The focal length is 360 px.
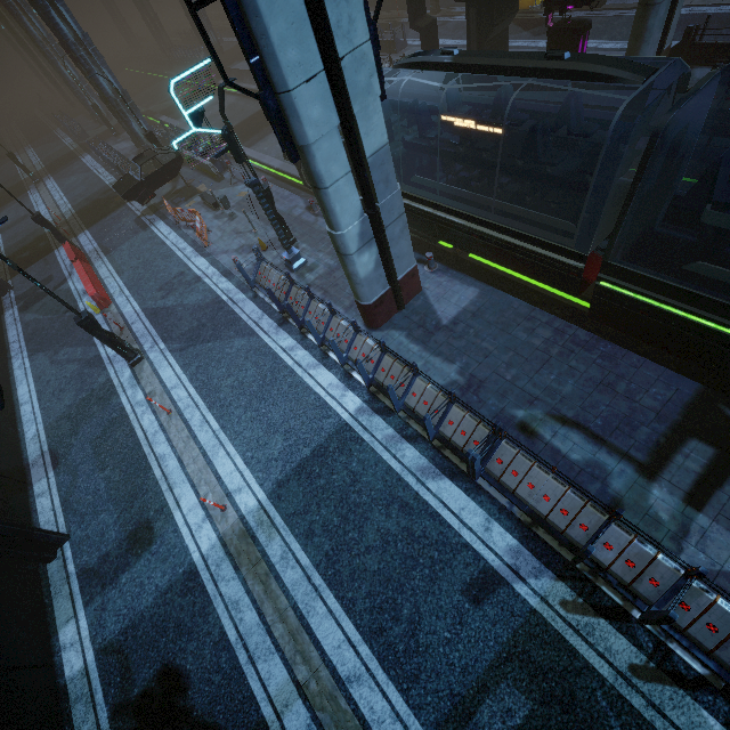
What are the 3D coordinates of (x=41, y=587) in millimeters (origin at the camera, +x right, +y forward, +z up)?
(-8596, 9703, -5928)

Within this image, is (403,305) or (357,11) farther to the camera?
(403,305)

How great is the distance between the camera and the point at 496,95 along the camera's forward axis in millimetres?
9117

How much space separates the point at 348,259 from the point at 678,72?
24.3 feet

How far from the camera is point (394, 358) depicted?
9.84 meters

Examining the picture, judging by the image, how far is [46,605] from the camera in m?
9.40

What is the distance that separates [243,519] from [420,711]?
5409mm

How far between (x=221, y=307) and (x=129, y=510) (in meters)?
7.64

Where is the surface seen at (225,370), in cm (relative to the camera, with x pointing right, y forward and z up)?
(-474, 1239, -17)

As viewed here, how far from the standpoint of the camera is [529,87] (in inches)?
656

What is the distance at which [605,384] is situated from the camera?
867cm

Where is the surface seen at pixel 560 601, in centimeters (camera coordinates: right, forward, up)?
(359, 670, -435)

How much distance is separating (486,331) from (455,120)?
5310 millimetres

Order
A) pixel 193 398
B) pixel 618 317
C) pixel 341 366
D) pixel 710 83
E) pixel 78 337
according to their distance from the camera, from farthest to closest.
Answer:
pixel 78 337, pixel 193 398, pixel 341 366, pixel 618 317, pixel 710 83

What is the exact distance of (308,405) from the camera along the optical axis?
10648mm

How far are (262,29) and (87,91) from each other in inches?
1650

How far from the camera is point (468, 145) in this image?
10195 mm

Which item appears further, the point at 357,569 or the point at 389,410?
the point at 389,410

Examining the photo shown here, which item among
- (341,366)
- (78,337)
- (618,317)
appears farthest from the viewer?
(78,337)

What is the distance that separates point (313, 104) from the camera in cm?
666

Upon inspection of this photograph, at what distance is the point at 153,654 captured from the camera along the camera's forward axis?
806 centimetres

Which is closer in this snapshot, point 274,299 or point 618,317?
point 618,317

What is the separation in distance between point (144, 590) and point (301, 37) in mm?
12081
